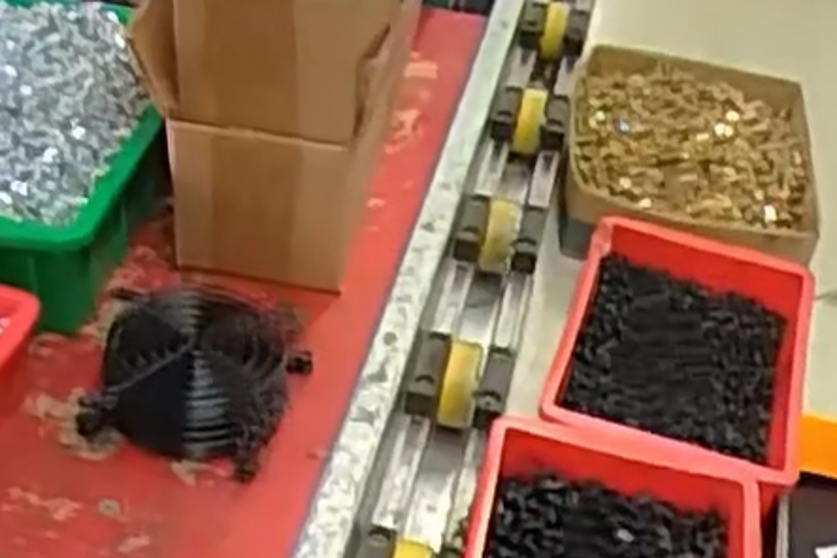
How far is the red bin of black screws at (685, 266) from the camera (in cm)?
73.4
